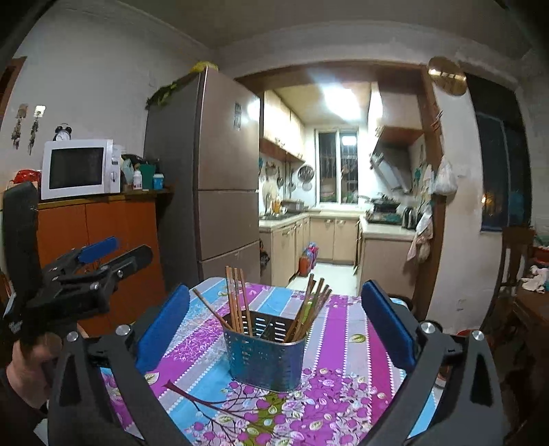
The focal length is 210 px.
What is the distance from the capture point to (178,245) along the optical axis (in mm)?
1064

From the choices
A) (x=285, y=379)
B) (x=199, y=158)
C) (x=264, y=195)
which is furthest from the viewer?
(x=264, y=195)

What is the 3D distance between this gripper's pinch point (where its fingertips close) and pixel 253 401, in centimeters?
32.0

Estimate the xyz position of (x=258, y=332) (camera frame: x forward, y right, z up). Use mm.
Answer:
(377, -33, -206)

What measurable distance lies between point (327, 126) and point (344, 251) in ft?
7.13

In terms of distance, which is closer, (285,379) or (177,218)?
(285,379)

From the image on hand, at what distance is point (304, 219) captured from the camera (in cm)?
294.0

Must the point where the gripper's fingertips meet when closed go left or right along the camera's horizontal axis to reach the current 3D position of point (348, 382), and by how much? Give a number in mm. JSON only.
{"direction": "right", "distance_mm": 144}

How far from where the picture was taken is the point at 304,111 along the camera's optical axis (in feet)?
9.07

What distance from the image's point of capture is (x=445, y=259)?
1.09 m

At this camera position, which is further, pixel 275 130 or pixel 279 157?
pixel 279 157

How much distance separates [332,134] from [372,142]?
130.5 cm

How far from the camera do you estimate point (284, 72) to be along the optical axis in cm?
133.9

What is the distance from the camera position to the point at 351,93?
2036mm

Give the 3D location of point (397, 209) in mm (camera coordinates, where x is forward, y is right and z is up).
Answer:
(2119, 1389, 199)

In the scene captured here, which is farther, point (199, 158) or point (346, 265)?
point (346, 265)

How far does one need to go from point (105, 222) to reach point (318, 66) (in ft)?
5.56

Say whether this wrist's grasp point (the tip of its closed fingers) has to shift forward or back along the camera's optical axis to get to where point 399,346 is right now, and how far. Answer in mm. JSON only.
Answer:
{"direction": "back", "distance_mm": 63}

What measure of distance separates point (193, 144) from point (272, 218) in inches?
64.61

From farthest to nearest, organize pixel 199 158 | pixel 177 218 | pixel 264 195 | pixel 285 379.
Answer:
pixel 264 195 → pixel 177 218 → pixel 199 158 → pixel 285 379

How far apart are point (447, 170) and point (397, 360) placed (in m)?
1.47

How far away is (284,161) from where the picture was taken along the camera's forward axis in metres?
3.52

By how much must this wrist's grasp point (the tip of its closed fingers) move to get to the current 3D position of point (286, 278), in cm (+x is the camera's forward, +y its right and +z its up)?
(221.7, 12.5, -54.0)

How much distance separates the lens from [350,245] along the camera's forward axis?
3.01 metres

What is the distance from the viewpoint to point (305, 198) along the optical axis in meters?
3.61

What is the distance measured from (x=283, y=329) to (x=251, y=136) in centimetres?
123.3

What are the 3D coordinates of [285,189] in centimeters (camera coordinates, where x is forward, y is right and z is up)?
(361.2, 18.1, 65.7)
